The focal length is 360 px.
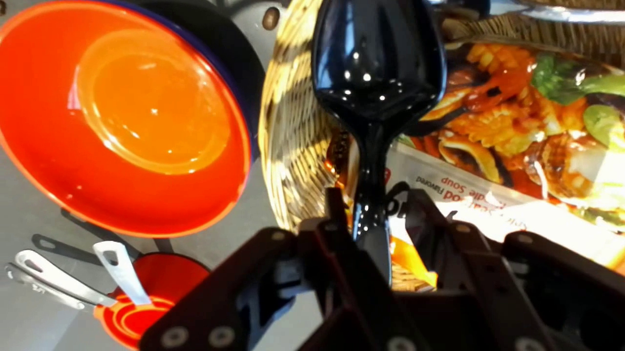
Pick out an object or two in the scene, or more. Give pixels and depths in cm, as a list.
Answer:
- woven basket (293,158): 19.7 cm
- black ladle (378,83): 14.4 cm

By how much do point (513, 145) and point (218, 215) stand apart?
0.539 feet

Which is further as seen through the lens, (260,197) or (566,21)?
(260,197)

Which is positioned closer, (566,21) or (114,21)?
(566,21)

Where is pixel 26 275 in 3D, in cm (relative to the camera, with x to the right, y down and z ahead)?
(-21.9, 7.6, 27.4)

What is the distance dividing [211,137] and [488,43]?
0.170 m

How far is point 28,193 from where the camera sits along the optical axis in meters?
0.290

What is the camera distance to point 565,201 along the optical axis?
0.516ft

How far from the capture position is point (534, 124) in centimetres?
15.0

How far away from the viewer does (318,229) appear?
0.121 metres

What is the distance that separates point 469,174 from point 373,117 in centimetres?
5.8

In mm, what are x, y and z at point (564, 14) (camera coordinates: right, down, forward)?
(97, -63, 139)

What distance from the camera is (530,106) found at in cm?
14.8

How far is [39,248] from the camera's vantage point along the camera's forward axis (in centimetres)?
32.7

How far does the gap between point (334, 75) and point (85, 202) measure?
0.183 metres

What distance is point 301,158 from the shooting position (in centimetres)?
20.1

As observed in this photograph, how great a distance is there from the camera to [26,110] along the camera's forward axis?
204mm

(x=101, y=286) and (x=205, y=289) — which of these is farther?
(x=101, y=286)
